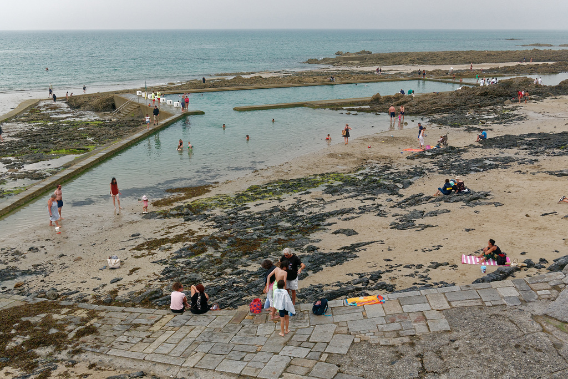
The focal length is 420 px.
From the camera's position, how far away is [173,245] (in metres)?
13.5

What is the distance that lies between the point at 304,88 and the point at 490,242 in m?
44.6

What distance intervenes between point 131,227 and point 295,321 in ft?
30.3

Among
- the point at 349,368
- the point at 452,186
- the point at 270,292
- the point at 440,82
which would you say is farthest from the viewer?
the point at 440,82

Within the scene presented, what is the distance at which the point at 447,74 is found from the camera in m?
60.7

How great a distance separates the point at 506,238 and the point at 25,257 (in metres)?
14.4

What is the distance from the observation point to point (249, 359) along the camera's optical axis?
7.45 metres

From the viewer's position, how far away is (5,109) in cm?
4328

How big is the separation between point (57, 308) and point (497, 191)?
47.9ft

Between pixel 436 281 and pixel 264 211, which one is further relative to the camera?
pixel 264 211

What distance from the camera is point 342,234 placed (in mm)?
13328

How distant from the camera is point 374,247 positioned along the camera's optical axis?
39.4ft

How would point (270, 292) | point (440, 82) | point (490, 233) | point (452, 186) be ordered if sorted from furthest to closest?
point (440, 82), point (452, 186), point (490, 233), point (270, 292)

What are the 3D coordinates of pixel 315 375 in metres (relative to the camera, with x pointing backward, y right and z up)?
(-6.76, 0.52, -3.02)

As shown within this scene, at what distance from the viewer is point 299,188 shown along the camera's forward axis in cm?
1862

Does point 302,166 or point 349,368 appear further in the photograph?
point 302,166

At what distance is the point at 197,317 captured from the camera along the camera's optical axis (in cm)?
911

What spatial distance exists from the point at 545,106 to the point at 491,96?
17.8ft

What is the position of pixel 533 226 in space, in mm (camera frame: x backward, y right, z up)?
(-11914, 7124, -1062)

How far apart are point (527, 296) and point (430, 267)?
7.56 feet

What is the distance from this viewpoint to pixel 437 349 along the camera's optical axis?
23.4 ft

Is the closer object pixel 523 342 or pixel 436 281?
pixel 523 342

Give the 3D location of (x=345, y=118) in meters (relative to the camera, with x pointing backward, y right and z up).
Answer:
(-35.19, 5.17, 5.99)
